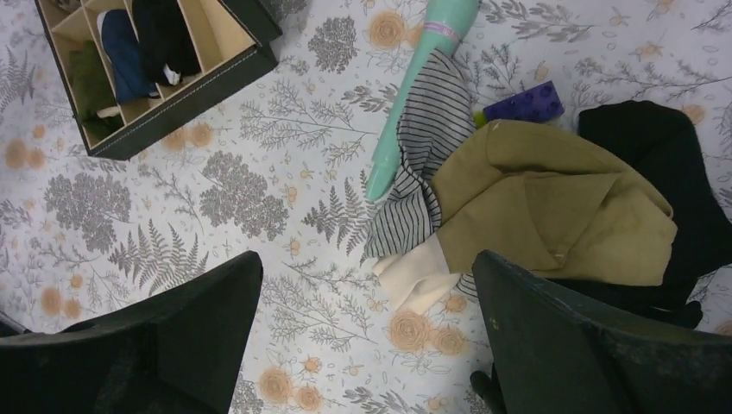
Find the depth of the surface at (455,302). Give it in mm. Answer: 372mm from the camera.
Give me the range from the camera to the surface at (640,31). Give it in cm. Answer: Roughly 33.0cm from the viewpoint.
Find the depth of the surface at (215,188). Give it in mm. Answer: That's 447mm.
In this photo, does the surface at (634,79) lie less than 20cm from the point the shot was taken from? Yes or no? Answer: no
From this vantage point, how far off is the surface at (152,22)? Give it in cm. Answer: That's 41.1cm.
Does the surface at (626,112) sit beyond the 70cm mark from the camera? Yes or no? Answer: no
